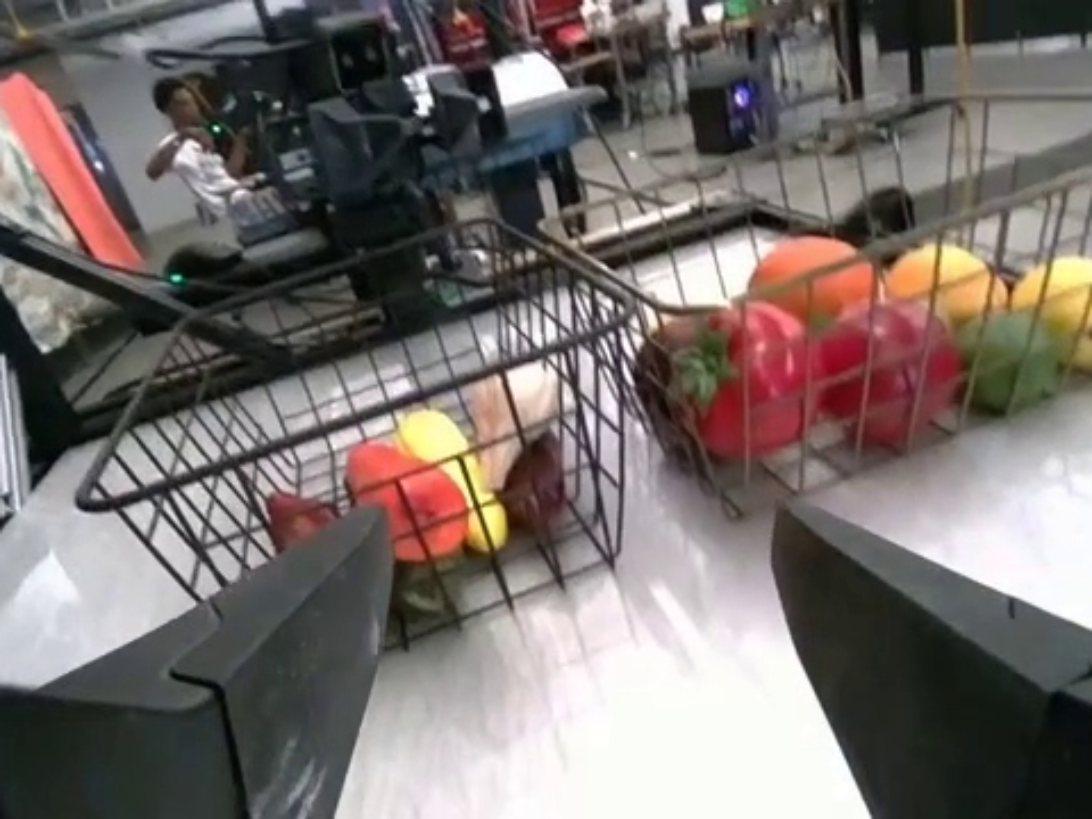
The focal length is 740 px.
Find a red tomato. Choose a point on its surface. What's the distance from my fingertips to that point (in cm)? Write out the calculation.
Where the fingertips would meet: pixel (580, 539), depth ≈ 10.9 cm
Red tomato: pixel (886, 331), depth ≈ 34.3 cm
Forward = object depth − fingertip depth = 34.3 − 10.9 = 23.4 cm
Right of the fingertips ≈ 16.5 cm
Down from the fingertips ≈ -5.7 cm
Total distance = √(forward² + right² + down²) = √(23.4² + 16.5² + (-5.7)²) = 29.2 cm
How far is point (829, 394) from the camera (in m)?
0.348
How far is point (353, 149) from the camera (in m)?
0.498
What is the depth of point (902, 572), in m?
0.081
